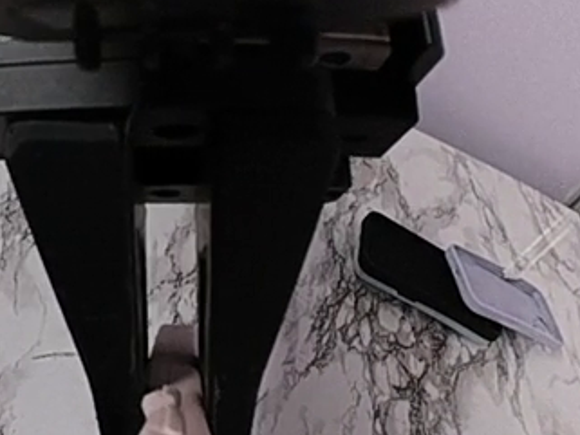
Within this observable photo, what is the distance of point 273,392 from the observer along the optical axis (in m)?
0.411

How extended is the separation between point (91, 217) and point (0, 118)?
2.2 centimetres

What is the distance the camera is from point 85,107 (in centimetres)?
9.2

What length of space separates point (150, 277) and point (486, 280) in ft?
1.036

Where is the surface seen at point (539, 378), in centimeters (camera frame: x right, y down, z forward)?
(24.2, 14.6, 55.3)

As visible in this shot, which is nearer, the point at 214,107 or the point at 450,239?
the point at 214,107

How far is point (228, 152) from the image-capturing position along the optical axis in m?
0.099

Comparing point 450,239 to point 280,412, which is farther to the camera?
point 450,239

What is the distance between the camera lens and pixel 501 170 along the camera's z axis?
82.7cm

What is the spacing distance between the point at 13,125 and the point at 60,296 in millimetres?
29

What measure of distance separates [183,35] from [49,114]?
0.084 feet

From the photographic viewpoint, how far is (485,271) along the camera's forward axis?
58.2cm

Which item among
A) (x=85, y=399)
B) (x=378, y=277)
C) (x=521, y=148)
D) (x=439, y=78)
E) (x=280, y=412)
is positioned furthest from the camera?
(x=521, y=148)

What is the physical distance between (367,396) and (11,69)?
400 millimetres

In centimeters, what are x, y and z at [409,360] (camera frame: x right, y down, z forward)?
(9.8, 11.2, 48.9)

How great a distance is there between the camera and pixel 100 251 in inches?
3.80

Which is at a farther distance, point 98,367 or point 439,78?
point 439,78

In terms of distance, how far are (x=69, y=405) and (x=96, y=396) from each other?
0.268m

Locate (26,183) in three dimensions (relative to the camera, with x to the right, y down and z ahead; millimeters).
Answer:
(-41, -6, 92)

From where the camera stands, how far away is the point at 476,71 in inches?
28.43

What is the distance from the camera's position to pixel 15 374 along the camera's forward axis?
1.098ft

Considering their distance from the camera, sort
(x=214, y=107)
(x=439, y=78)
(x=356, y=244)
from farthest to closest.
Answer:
(x=439, y=78) → (x=356, y=244) → (x=214, y=107)

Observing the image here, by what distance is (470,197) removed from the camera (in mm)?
688
